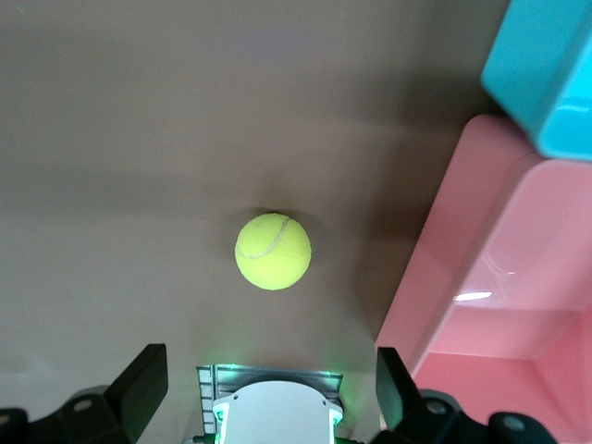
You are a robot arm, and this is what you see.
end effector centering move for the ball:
0.9 cm to the left, 2.4 cm up
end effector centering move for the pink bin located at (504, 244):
21.5 cm to the right, 1.7 cm up
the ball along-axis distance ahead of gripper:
12.5 cm
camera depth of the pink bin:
34.9 cm
